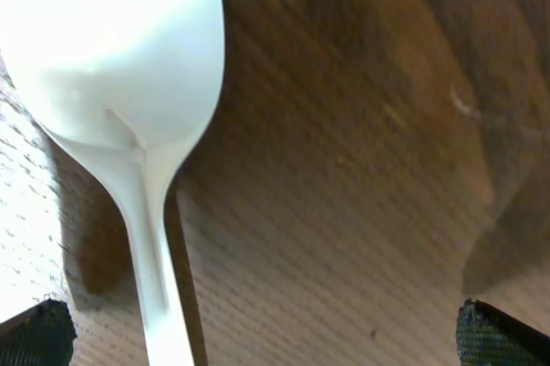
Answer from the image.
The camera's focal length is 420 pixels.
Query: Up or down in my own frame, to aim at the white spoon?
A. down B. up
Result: B. up
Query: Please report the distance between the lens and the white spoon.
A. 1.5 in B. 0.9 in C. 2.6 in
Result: C. 2.6 in
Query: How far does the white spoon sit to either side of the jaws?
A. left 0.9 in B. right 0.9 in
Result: A. left 0.9 in
